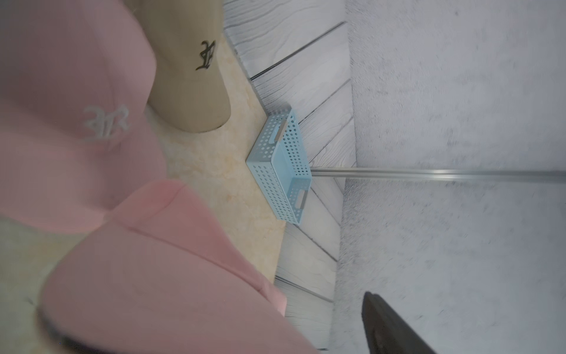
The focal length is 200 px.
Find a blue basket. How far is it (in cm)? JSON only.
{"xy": [270, 157], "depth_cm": 46.4}
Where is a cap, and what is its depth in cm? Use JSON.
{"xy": [101, 44], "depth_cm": 15.0}
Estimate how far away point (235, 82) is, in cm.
45.7
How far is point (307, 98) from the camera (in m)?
0.537
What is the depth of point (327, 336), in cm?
62.7
